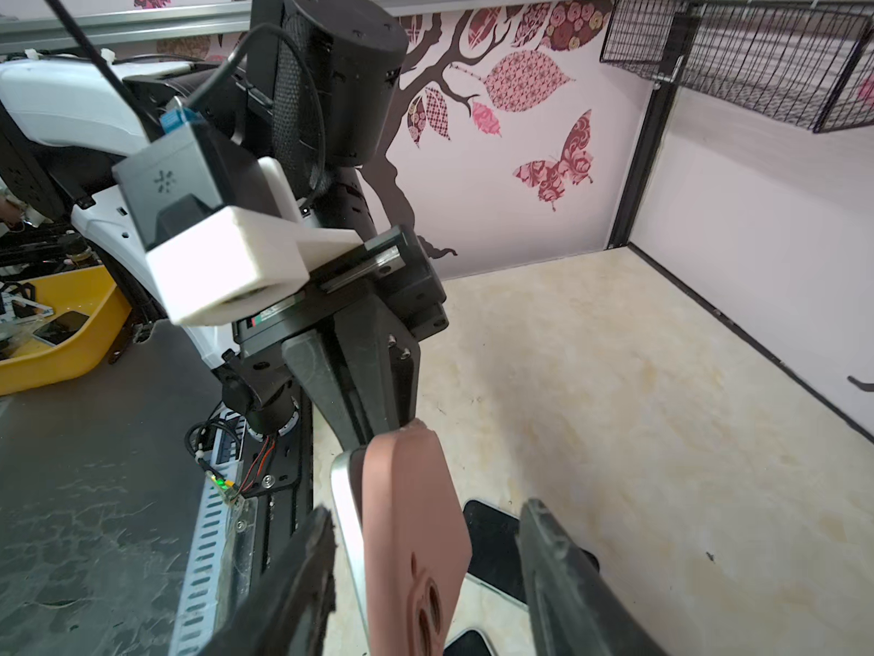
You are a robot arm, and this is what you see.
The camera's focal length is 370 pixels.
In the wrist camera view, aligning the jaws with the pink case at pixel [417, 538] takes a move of 2 mm left and 38 mm down.
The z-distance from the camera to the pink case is 130 mm.
